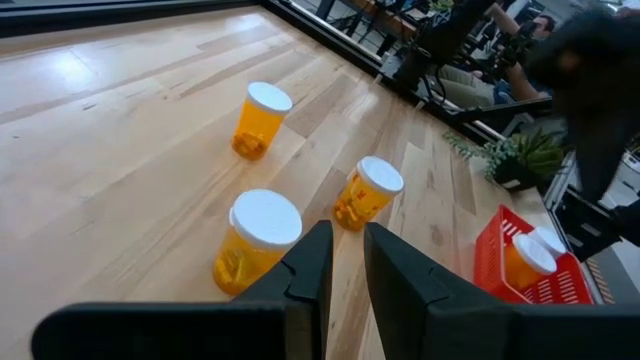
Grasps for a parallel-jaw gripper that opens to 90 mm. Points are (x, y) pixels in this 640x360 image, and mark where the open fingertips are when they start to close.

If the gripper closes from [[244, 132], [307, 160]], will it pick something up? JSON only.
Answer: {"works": false, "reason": "slips"}

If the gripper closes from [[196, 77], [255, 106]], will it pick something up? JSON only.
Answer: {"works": false, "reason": "finger_hits_object"}

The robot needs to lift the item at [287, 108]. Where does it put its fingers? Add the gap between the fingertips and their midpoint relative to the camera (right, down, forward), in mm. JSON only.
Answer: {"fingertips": [[229, 107], [290, 133]], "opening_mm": 66, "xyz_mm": [-62, -63, 330]}

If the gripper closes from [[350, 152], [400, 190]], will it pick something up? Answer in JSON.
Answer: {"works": false, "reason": "misses"}

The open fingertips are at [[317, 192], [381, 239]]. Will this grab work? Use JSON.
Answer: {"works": false, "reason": "misses"}

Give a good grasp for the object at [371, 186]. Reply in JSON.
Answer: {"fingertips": [[338, 172], [394, 215]]}

